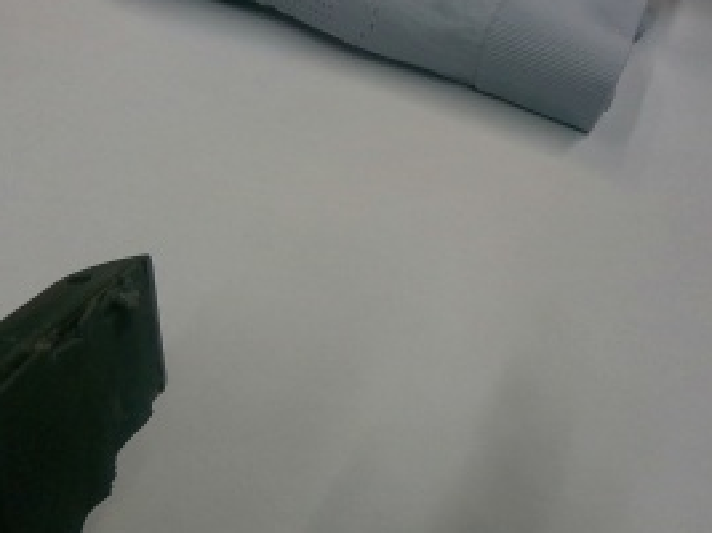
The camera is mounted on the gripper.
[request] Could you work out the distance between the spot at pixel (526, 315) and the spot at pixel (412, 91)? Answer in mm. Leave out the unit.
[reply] 118
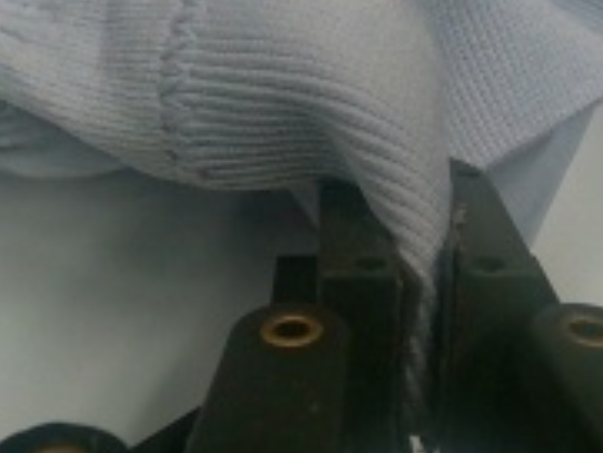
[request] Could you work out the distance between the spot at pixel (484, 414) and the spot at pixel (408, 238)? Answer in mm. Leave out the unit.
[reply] 23
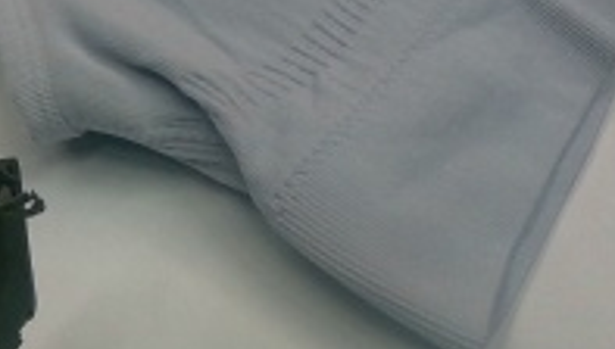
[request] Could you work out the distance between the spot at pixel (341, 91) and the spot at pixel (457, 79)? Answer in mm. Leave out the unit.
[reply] 43
